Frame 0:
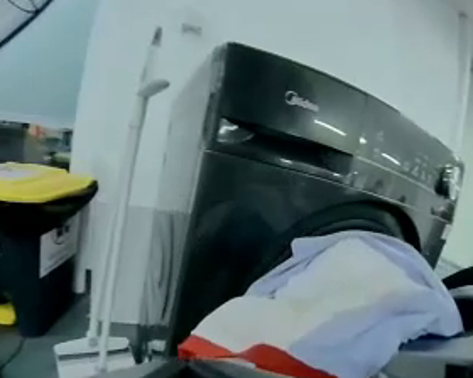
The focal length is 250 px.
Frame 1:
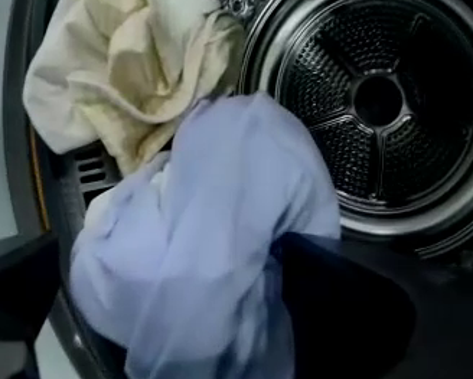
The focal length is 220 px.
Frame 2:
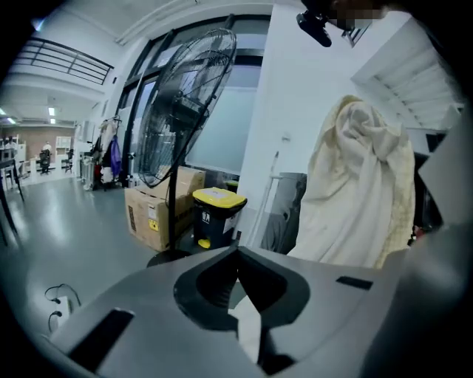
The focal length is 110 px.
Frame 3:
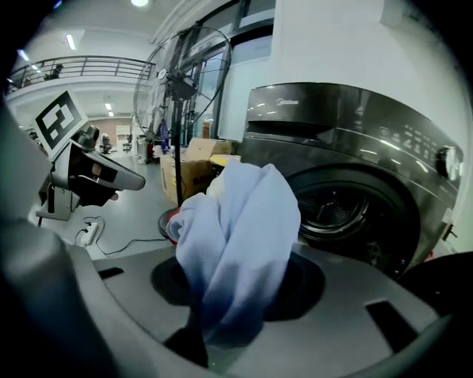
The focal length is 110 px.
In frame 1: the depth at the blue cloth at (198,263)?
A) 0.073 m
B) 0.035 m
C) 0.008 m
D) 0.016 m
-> A) 0.073 m
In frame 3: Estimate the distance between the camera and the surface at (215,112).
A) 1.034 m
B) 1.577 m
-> B) 1.577 m
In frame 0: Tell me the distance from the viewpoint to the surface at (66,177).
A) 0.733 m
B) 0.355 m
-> A) 0.733 m
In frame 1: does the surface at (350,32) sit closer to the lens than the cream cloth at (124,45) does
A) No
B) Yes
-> A) No
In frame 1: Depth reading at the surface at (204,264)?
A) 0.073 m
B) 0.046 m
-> A) 0.073 m
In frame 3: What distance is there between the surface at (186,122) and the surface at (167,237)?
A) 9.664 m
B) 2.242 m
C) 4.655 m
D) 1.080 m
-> B) 2.242 m
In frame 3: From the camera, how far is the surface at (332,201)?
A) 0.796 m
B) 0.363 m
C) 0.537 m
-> C) 0.537 m
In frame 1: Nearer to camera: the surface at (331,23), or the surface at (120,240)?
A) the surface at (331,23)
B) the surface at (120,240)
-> B) the surface at (120,240)
